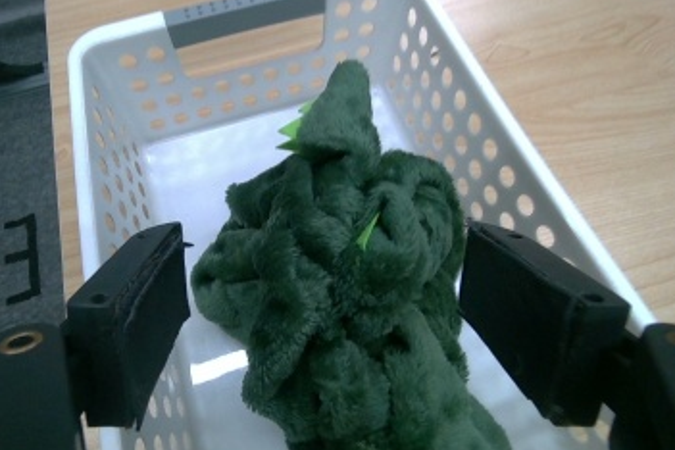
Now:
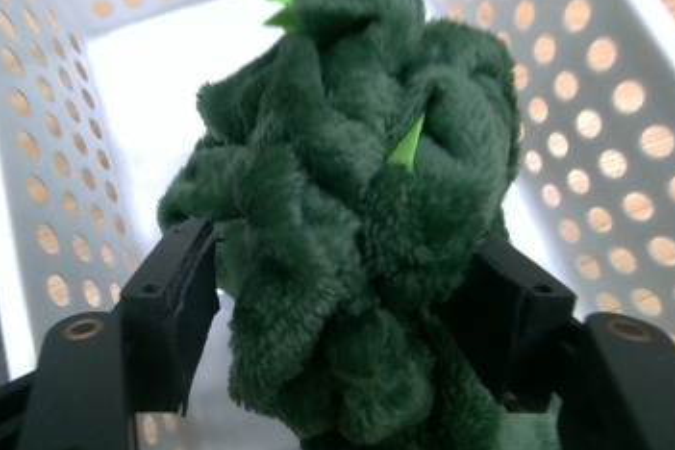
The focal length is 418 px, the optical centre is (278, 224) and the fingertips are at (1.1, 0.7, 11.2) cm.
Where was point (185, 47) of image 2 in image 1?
[215, 154]
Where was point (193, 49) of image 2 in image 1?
[221, 156]
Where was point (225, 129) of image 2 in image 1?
[246, 217]
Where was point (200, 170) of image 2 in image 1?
[227, 245]
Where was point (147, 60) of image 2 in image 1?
[186, 162]
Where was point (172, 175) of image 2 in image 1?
[204, 249]
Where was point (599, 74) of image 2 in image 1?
[507, 188]
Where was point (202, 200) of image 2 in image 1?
[227, 266]
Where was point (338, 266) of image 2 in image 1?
[316, 304]
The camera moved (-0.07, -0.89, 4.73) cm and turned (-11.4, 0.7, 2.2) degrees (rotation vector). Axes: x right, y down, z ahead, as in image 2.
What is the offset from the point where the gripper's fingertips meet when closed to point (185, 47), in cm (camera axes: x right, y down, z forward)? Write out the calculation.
In image 1: (215, 154)
Lens distortion: small
With the camera's turn undone = (215, 154) rotated by (11.4, -0.7, -2.2) degrees = (202, 67)
Disparity in y = 67 - 47 = 20 px
Pixels from centre = 67 - 224 = -157 px
Depth = (focal length · move down - pixels from centre · move ahead) / disparity = (418 · (-0.89) - (-157) · 4.73) / 20 = (-372.02 - (-742.61)) / 20 = 370.59 / 20 = 18.5 cm
Right of the camera = (x - centre x) · depth / focal length = (185 - 278) · 18.5 / 418 = -4.1 cm
Down from the camera = (y - centre y) · depth / focal length = (47 - 224) · 18.5 / 418 = -7.8 cm
Offset = (right, down, depth) - fingertips = (-4.1, -7.8, 18.5) - (1.1, 0.7, 11.2) = (-5.2, -8.5, 7.3) cm
Between the fingers? no
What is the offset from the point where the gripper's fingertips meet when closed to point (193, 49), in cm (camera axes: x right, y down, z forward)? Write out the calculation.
In image 1: (221, 156)
Lens distortion: small
With the camera's turn undone = (221, 156) rotated by (11.4, -0.7, -2.2) degrees = (208, 69)
Disparity in y = 69 - 49 = 20 px
Pixels from centre = 69 - 224 = -155 px
Depth = (focal length · move down - pixels from centre · move ahead) / disparity = (418 · (-0.89) - (-155) · 4.73) / 20 = (-372.02 - (-733.15)) / 20 = 361.13 / 20 = 18.1 cm
Right of the camera = (x - centre x) · depth / focal length = (193 - 278) · 18.1 / 418 = -3.7 cm
Down from the camera = (y - centre y) · depth / focal length = (49 - 224) · 18.1 / 418 = -7.6 cm
Offset = (right, down, depth) - fingertips = (-3.7, -7.6, 18.1) - (1.1, 0.7, 11.2) = (-4.8, -8.3, 6.9) cm
Between the fingers? no
